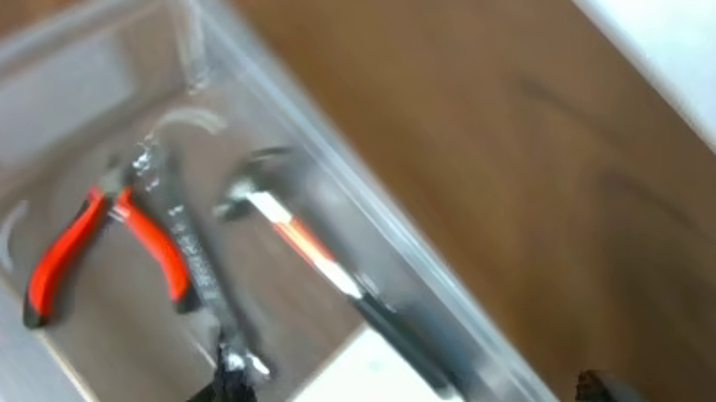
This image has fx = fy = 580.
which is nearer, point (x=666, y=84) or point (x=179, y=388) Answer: Point (x=179, y=388), it seems.
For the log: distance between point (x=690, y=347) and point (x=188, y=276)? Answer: Around 13.6 in.
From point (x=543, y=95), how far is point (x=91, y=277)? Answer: ~13.2 in
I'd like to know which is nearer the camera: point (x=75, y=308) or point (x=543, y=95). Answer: point (x=75, y=308)
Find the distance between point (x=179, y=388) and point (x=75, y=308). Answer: roughly 3.0 in
